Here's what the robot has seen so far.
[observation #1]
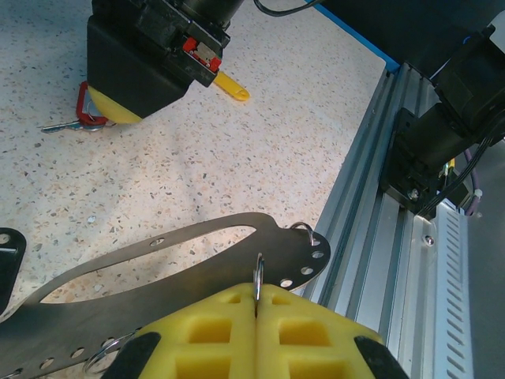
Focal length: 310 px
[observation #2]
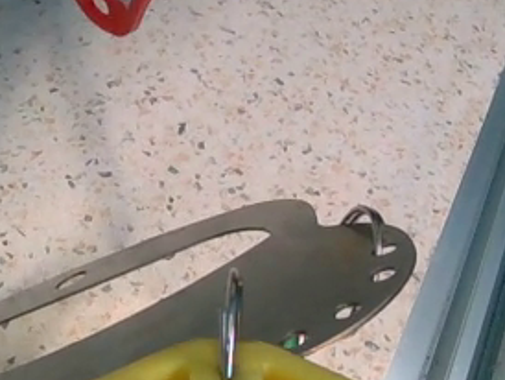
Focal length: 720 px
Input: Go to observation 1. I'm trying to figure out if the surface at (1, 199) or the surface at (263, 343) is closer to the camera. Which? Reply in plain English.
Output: The surface at (263, 343).
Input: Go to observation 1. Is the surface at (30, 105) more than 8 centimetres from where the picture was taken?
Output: yes
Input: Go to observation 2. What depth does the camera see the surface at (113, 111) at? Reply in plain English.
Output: Depth: 24.2 centimetres.
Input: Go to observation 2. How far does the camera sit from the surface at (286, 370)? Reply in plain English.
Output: It's about 8.4 centimetres away.
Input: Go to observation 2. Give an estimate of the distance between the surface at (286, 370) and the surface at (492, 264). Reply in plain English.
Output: Around 20.3 centimetres.
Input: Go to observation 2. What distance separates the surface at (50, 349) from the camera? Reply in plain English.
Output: 19.6 centimetres or so.
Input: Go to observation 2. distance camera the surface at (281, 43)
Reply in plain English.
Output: Approximately 28.7 centimetres.
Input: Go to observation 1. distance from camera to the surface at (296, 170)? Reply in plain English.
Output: Depth: 28.7 centimetres.
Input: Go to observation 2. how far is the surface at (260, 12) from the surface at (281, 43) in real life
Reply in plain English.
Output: Looks like 1.8 centimetres.
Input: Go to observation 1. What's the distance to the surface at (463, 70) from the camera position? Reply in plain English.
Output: I'd say 29.8 centimetres.
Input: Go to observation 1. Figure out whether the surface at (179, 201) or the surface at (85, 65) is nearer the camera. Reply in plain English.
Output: The surface at (179, 201), I think.
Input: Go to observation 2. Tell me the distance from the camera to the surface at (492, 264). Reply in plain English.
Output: 26.9 centimetres.
